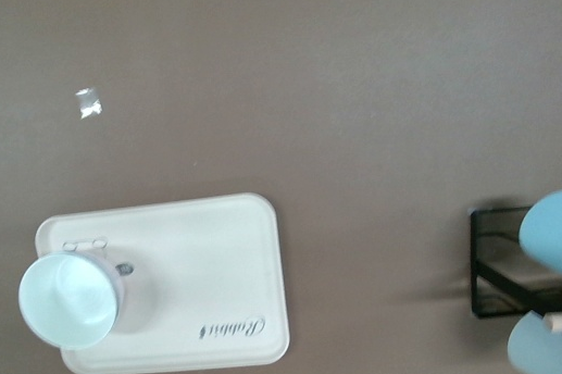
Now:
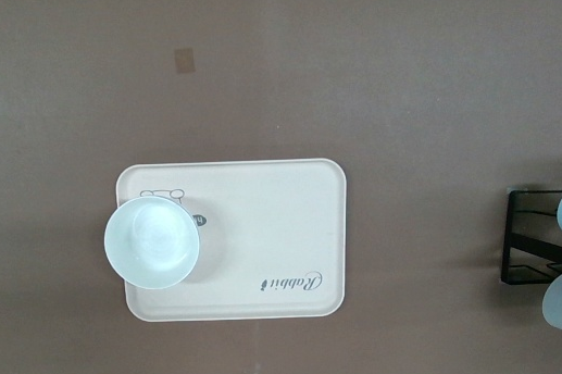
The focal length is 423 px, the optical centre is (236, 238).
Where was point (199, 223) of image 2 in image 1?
[125, 272]
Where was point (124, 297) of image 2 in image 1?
[60, 351]
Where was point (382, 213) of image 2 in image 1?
[323, 247]
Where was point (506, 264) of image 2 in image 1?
[474, 294]
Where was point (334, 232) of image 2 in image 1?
[271, 271]
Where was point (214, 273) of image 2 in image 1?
[149, 322]
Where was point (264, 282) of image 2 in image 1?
[203, 329]
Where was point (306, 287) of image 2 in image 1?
[248, 333]
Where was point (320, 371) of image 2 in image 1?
out of view
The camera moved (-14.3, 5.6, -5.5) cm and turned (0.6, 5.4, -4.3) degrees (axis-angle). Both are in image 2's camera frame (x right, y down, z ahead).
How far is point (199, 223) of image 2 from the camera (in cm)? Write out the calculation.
Same point in image 1: (125, 272)
Lens distortion: small
With the camera's turn undone = (125, 272) rotated by (-0.6, -5.4, 4.3) degrees = (79, 267)
Parallax in x = 79 - 199 = -120 px
Pixels from centre = 79 - 236 = -157 px
Depth = (focal length * move right - pixels from centre * move ahead) / parallax = (423 * (-14.3) - (-157) * (-5.5)) / (-120) = (-6048.9 - 863.5) / (-120) = -6912.4 / (-120) = 57.6 cm
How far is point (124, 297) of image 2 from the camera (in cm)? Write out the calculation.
Same point in image 1: (60, 351)
Lens distortion: small
With the camera's turn undone = (60, 351) rotated by (-0.6, -5.4, 4.3) degrees = (2, 345)
Parallax in x = 2 - 124 = -122 px
Pixels from centre = 2 - 236 = -234 px
Depth = (focal length * move right - pixels from centre * move ahead) / parallax = (423 * (-14.3) - (-234) * (-5.5)) / (-122) = (-6048.9 - 1287) / (-122) = -7335.9 / (-122) = 60.1 cm
